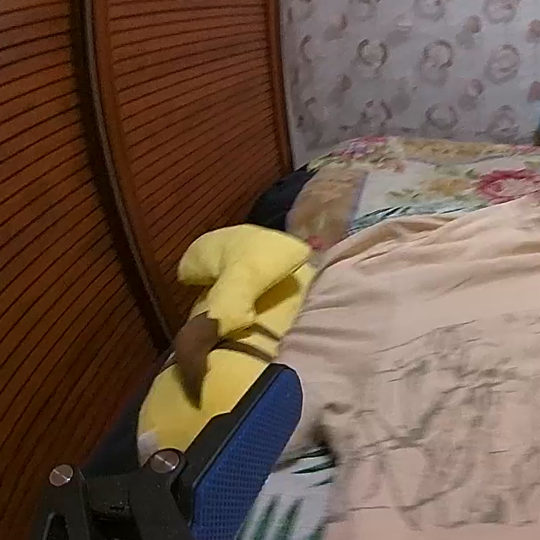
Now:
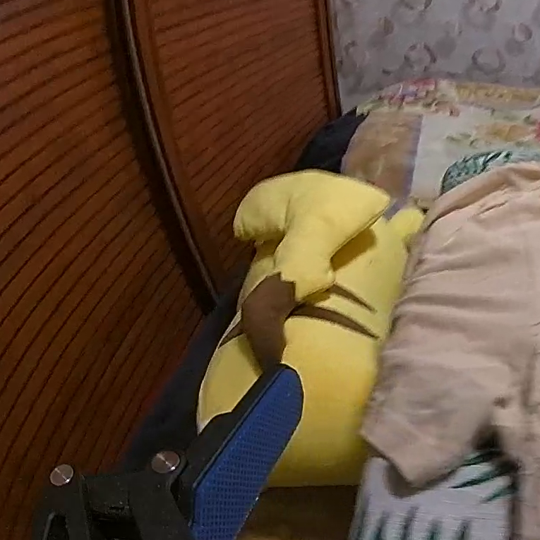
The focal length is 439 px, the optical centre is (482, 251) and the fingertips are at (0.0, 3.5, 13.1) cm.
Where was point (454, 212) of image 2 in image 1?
[344, 260]
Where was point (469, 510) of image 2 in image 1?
[303, 490]
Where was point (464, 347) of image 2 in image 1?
[322, 368]
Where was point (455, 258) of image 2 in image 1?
[331, 298]
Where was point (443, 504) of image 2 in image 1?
[283, 484]
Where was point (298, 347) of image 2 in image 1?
[217, 374]
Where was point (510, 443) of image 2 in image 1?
[334, 439]
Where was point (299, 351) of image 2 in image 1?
[217, 377]
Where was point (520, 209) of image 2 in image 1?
[398, 257]
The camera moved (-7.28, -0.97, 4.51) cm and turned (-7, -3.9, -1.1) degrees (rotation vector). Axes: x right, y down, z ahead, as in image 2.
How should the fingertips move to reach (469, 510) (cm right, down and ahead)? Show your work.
In image 1: (303, 490)
Lens distortion: too large to triangulate
Depth by eye ≈ 15.1 cm
Right of the camera ≈ -0.5 cm
Down from the camera ≈ 10.2 cm
Offset = (right, down, depth) − fingertips = (-0.5, 10.2, 15.1) − (0.0, 3.5, 13.1) = (-0.5, 6.7, 2.0) cm
Is that point where the fingertips would close? no
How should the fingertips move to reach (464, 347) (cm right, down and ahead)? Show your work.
In image 1: (322, 368)
Lens distortion: too large to triangulate
Depth by eye ≈ 21.8 cm
Right of the camera = (x − centre x) × depth / focal length = (464 − 482) × 21.8 / 439 = -0.9 cm
Down from the camera = (y − centre y) × depth / focal length = (347 − 251) × 21.8 / 439 = 4.8 cm
Offset = (right, down, depth) − fingertips = (-0.9, 4.8, 21.8) − (0.0, 3.5, 13.1) = (-0.9, 1.3, 8.7) cm
Is that point where the fingertips would close? no
